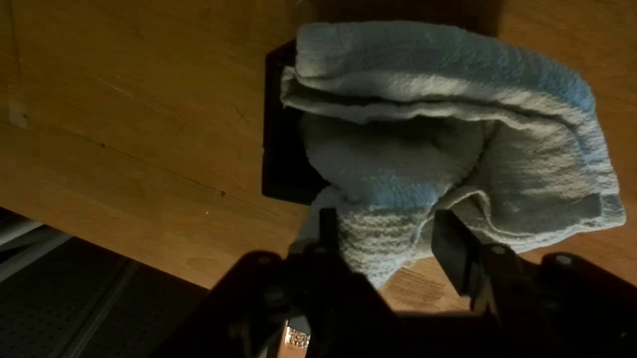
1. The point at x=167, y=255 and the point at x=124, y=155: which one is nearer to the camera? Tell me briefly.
Pretty sure it's the point at x=124, y=155.
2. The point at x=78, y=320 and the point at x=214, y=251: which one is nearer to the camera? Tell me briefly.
Pretty sure it's the point at x=214, y=251.
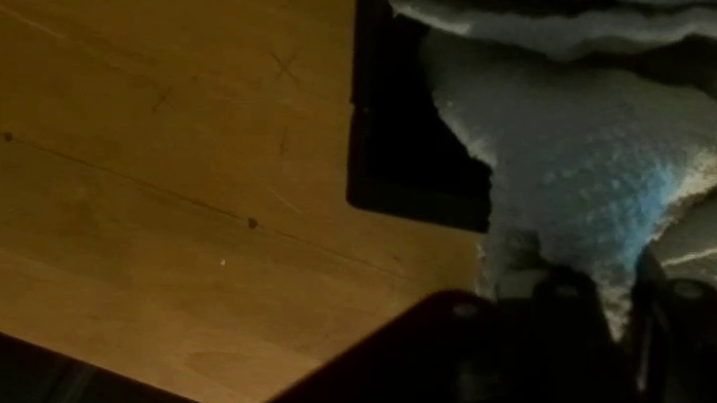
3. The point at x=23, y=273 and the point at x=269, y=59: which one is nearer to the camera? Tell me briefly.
Pretty sure it's the point at x=269, y=59.
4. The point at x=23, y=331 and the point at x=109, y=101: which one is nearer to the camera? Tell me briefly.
Pretty sure it's the point at x=109, y=101.
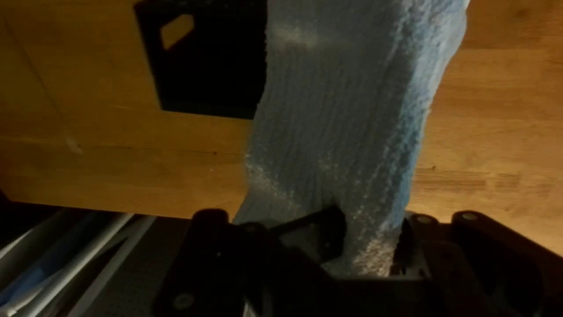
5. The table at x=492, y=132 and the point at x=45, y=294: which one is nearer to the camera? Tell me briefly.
Pretty sure it's the table at x=492, y=132.
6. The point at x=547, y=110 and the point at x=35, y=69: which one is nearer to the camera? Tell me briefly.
Pretty sure it's the point at x=547, y=110.
